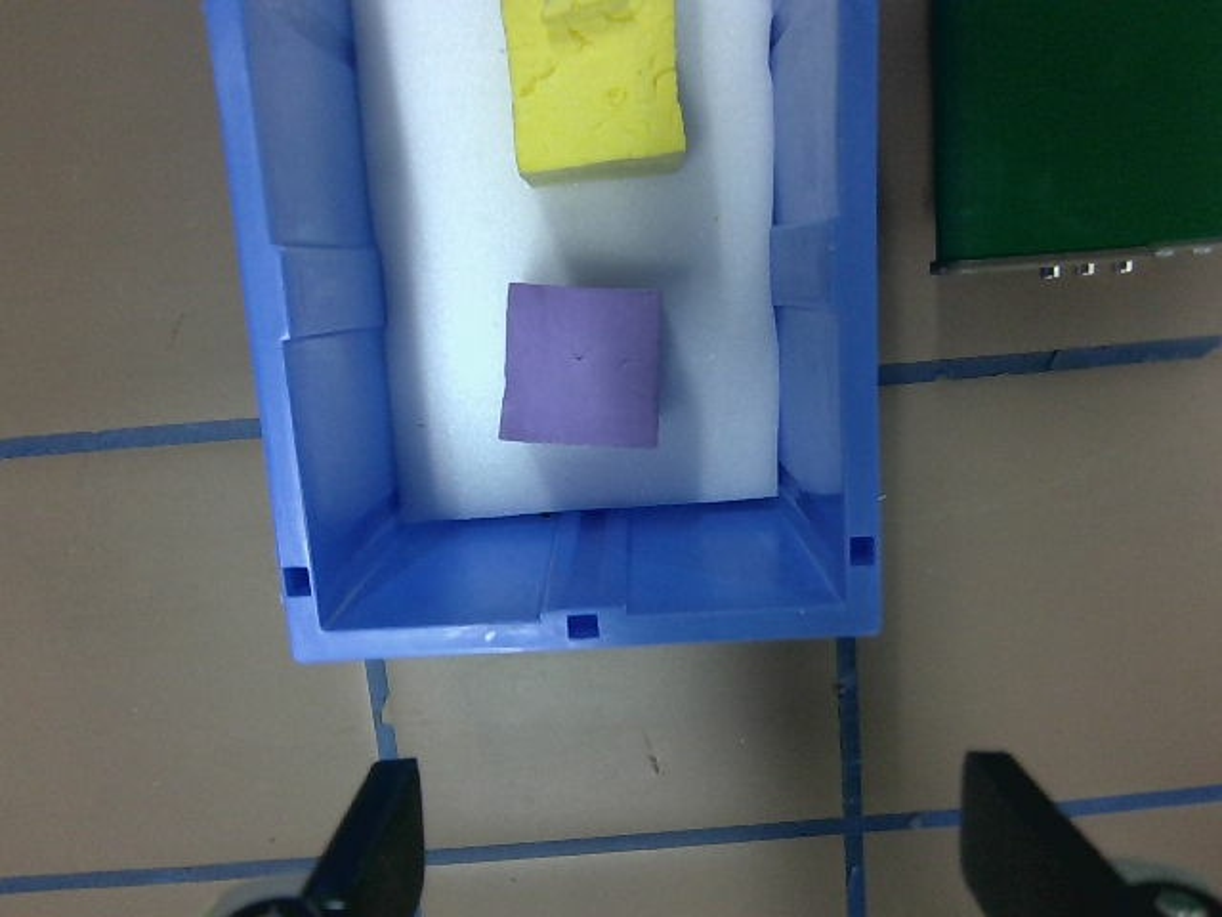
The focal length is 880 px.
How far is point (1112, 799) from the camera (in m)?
0.464
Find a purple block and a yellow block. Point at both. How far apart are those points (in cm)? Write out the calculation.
Purple block: pixel (581, 363), depth ≈ 33.6 cm
Yellow block: pixel (592, 86), depth ≈ 31.1 cm
Difference in the image plane ≈ 9.5 cm
Depth difference = 33.6 - 31.1 = 2.5 cm
Straight-line distance = sqrt(difference in the image plane^2 + depth difference^2) = sqrt(9.5^2 + 2.5^2) = 9.8 cm
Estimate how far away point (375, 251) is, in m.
0.373
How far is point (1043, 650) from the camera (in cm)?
44.6
